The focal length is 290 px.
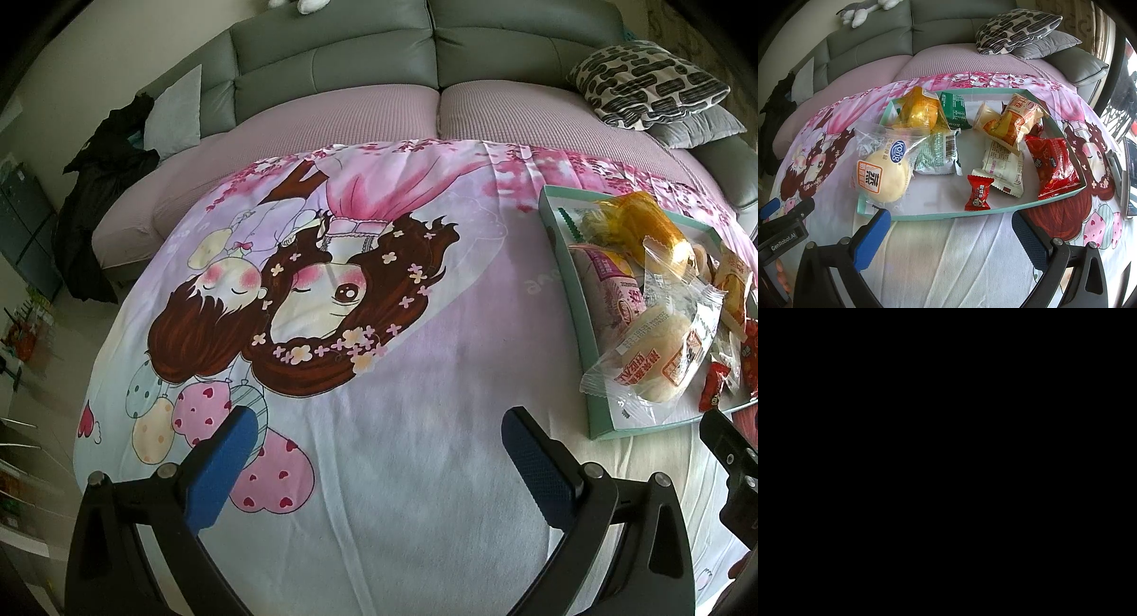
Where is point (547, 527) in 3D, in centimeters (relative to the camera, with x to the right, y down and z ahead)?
(9.8, 11.6, 11.6)

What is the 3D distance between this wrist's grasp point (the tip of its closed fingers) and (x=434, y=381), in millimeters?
64

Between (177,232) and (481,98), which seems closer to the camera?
(177,232)

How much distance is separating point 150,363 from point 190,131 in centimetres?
112.9

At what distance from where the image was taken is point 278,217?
29.8cm

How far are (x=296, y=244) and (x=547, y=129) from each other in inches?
18.57

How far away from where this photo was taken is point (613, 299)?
0.146 metres

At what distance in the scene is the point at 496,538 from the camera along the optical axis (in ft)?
0.399

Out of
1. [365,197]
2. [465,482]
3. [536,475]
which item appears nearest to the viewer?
[536,475]

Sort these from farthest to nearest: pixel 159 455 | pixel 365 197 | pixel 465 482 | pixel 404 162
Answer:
pixel 404 162 → pixel 365 197 → pixel 159 455 → pixel 465 482

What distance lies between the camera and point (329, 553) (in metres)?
0.132

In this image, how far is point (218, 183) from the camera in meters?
0.431

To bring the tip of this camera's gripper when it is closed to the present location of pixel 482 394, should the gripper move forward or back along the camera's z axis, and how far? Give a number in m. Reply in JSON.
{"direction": "forward", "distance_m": 0.041}

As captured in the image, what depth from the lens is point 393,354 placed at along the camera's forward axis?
19.8 cm

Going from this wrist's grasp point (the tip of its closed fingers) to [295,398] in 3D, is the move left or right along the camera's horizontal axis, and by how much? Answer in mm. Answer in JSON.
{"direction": "left", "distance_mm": 56}

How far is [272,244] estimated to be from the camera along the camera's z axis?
0.918 ft

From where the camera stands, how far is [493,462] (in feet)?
0.484

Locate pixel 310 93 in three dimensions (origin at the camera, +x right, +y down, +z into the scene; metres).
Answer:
(-0.228, -0.786, 0.735)

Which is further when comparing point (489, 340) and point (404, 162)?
point (404, 162)

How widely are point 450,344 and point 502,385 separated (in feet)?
0.148

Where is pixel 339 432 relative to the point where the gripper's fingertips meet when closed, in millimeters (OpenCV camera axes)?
(-24, 33, 44)

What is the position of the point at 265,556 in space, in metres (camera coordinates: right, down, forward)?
(-0.071, 0.146, 0.132)

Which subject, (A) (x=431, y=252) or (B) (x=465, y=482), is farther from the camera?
(A) (x=431, y=252)

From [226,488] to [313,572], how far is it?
4.16 inches

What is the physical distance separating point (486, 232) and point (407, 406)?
6.77 inches

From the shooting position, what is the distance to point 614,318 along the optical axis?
0.463 ft

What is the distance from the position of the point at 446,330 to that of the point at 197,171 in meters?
0.765
